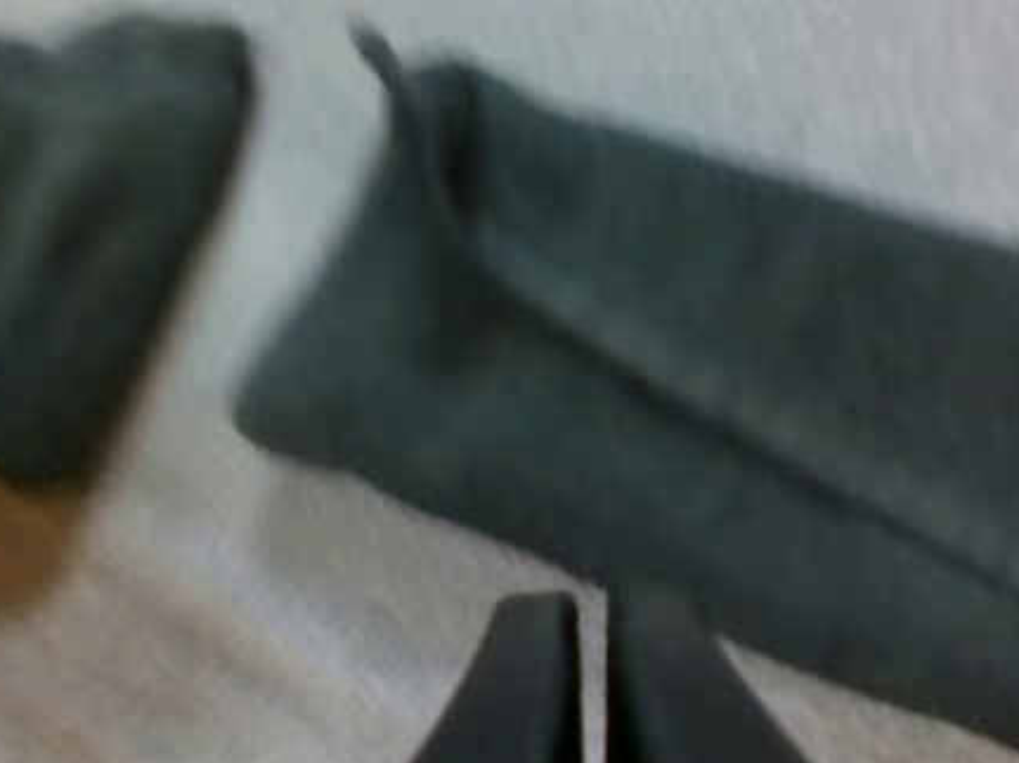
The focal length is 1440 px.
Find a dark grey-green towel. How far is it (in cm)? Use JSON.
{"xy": [939, 466], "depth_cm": 31.5}
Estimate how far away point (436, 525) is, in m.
0.37
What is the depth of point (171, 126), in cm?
46.6
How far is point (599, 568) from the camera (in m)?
0.35
